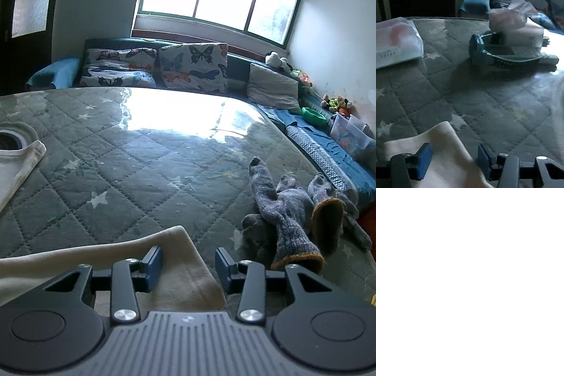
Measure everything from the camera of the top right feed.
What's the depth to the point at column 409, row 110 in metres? about 0.211 meters
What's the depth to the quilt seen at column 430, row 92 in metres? about 0.238 meters
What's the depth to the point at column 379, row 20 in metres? about 2.029 meters
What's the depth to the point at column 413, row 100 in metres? about 0.224 meters
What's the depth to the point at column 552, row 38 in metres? about 0.434 meters
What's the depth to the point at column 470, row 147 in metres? about 0.177 meters
